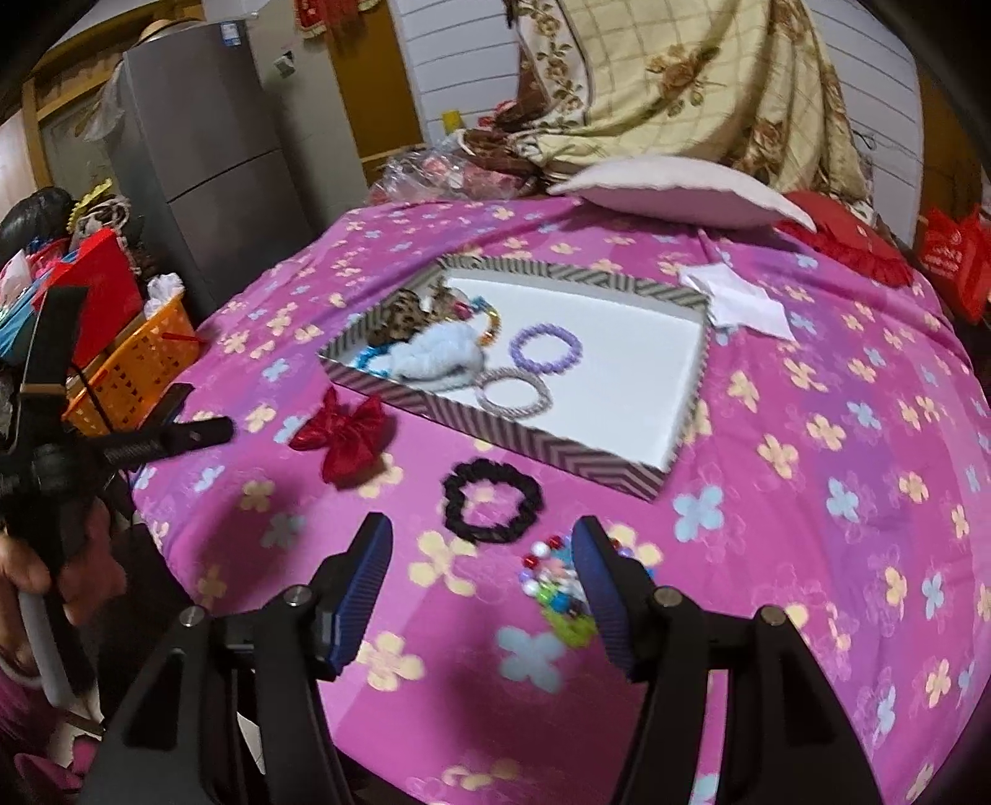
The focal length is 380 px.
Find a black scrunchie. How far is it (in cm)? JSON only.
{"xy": [480, 470], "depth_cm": 25.3}
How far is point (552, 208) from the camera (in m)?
0.64
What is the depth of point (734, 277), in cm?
36.5
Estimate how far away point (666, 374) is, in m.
0.29
